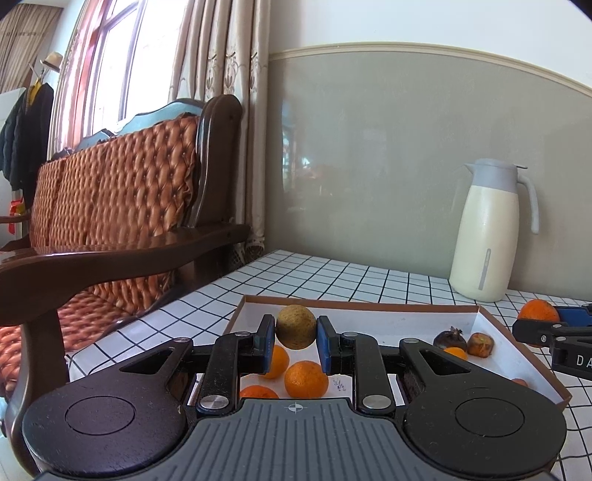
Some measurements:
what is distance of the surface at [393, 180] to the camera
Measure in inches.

Looks like 24.5 inches.

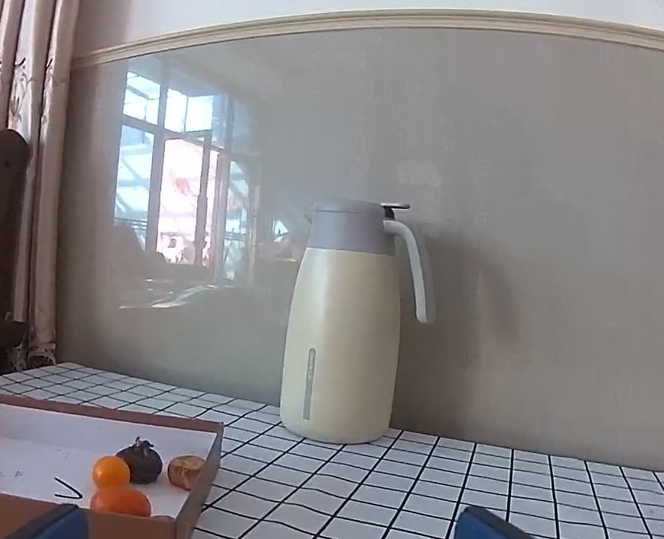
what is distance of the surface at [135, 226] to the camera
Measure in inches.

Looks like 35.9 inches.

